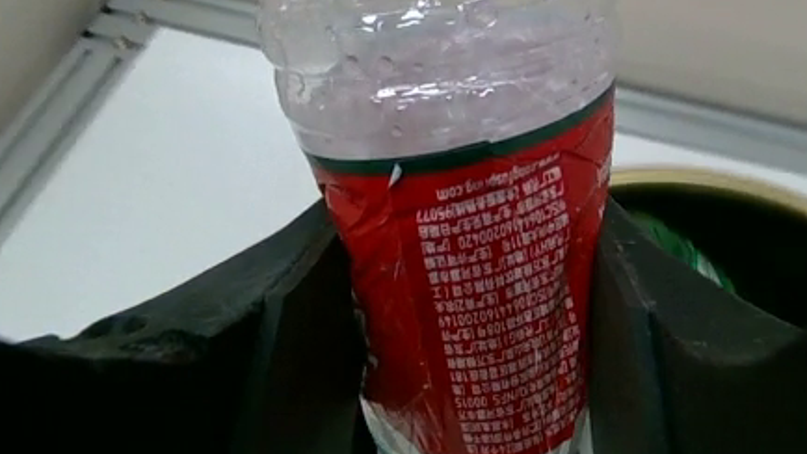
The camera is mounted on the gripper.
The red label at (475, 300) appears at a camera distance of 4.5 inches.
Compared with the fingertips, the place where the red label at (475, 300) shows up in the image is lower.
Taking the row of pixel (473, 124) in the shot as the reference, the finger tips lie below it.
